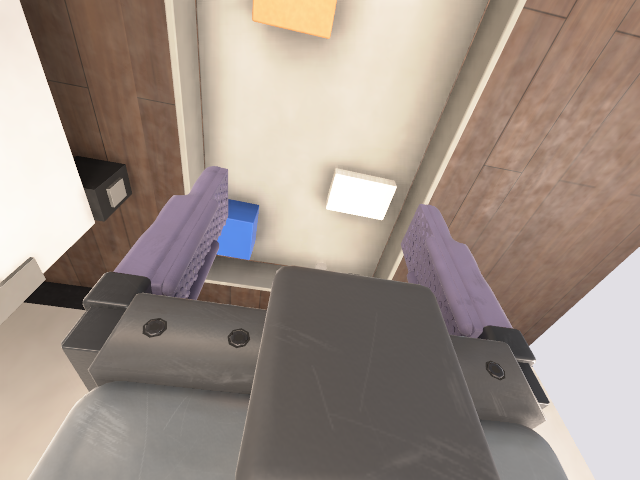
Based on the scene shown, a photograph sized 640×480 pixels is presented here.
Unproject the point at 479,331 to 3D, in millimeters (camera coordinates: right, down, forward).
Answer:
(50, 29, 96)

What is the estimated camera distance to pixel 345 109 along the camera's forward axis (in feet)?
1.26

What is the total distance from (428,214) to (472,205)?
1108mm

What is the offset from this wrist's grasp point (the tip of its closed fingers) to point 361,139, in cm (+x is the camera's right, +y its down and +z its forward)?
(5.5, -11.9, 24.9)

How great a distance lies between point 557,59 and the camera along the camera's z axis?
82.8 cm

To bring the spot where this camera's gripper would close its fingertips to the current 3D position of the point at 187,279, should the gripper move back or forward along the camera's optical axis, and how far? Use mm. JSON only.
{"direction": "back", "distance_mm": 51}

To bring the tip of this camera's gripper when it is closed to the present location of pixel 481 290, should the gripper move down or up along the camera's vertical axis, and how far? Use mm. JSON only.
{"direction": "down", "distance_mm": 34}

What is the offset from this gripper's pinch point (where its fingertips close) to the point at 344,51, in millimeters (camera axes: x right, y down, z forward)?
(27, -198, 187)

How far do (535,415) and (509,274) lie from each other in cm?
150.1

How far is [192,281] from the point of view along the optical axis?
0.11 meters

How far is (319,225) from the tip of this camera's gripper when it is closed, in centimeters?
33.9

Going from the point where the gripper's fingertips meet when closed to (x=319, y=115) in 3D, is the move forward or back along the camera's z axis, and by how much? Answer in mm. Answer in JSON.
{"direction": "forward", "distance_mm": 231}

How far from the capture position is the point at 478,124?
0.94 meters

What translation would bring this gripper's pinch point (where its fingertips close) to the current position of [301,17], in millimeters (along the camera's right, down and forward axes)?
(-19, -199, 136)

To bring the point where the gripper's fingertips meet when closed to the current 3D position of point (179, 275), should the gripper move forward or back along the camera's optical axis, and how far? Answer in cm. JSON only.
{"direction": "back", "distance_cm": 6.5}

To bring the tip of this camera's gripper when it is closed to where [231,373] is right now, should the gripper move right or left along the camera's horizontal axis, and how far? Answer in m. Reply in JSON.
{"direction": "left", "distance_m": 0.019}

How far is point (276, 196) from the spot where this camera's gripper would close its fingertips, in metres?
0.32

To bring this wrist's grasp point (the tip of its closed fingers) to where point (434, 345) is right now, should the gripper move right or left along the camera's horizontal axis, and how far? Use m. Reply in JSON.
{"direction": "right", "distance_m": 0.017}

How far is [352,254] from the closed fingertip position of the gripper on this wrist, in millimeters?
384

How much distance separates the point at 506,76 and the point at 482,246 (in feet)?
2.09
